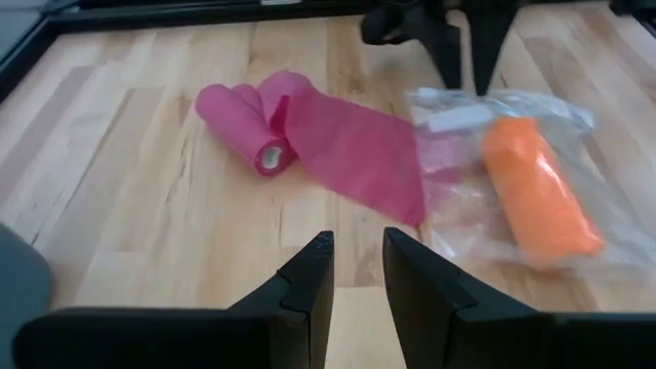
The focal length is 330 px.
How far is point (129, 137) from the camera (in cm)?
32.2
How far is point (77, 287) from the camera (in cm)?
23.6
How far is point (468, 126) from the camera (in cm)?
26.3
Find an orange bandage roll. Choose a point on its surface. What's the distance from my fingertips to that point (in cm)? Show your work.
Where the fingertips would meet: pixel (361, 245), depth: about 11.0 cm
Orange bandage roll: pixel (557, 235), depth: about 20.0 cm
Forward = object depth - fingertip depth = 20.0 - 11.0 = 9.0 cm
Right of the fingertips: about 12.8 cm
Down from the fingertips: about 1.0 cm
Distance = sqrt(forward^2 + right^2 + down^2) = sqrt(9.0^2 + 12.8^2 + 1.0^2) = 15.7 cm
